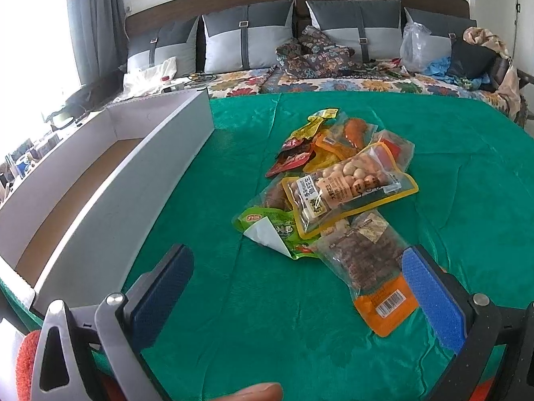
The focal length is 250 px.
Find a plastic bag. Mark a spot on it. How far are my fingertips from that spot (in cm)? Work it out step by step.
Where the fingertips would meet: pixel (296, 239), depth ≈ 13.1 cm
Plastic bag: pixel (367, 180), depth ≈ 28.1 cm
Forward = object depth − fingertip depth = 28.1 − 13.1 = 15.0 cm
Right of the fingertips ≈ 8.2 cm
Down from the fingertips ≈ -2.8 cm
Distance = √(forward² + right² + down²) = √(15.0² + 8.2² + (-2.8)²) = 17.3 cm
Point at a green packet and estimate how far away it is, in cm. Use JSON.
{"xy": [269, 227], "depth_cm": 27.2}
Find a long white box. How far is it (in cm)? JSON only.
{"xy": [87, 180], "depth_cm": 39.5}
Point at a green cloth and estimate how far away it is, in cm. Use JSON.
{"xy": [254, 316], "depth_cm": 20.8}
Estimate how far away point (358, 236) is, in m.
0.249
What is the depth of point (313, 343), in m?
0.184
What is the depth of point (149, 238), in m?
0.287
